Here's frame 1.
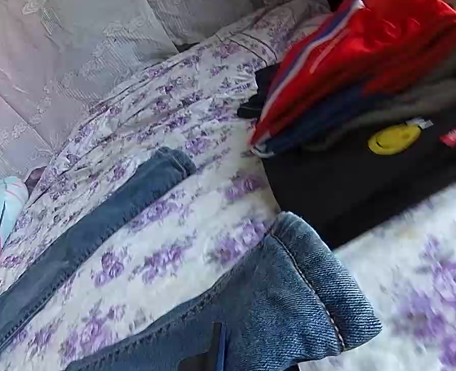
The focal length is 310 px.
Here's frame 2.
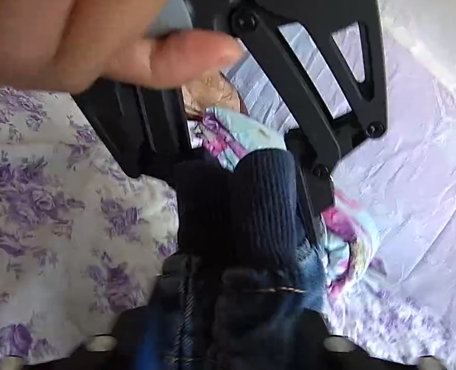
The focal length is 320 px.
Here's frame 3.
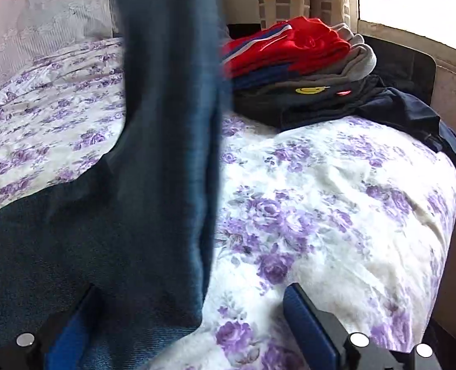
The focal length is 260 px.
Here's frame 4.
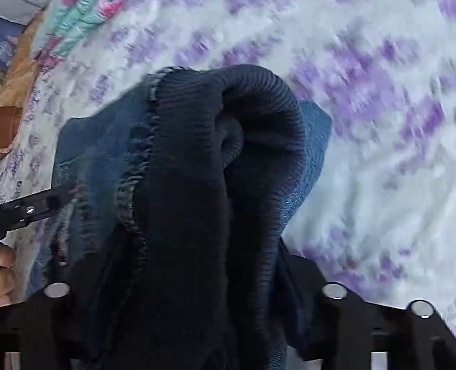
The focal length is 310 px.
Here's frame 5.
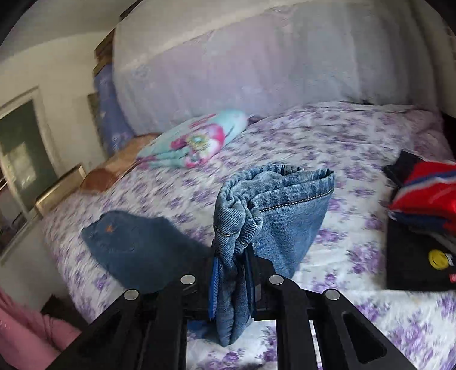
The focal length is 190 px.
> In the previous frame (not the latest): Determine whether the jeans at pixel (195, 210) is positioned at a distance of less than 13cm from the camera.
yes
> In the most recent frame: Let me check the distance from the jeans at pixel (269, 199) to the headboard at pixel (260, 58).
84cm
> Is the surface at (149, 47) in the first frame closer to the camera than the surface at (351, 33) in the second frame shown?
yes
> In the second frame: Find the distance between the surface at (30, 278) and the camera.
14cm
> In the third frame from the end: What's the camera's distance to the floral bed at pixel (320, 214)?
15cm
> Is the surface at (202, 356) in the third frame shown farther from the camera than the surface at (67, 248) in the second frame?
no
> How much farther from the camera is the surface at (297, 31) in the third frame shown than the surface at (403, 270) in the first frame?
18cm
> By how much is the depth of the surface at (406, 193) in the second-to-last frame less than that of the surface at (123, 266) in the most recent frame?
19cm
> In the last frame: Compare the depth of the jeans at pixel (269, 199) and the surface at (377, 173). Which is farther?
the surface at (377, 173)
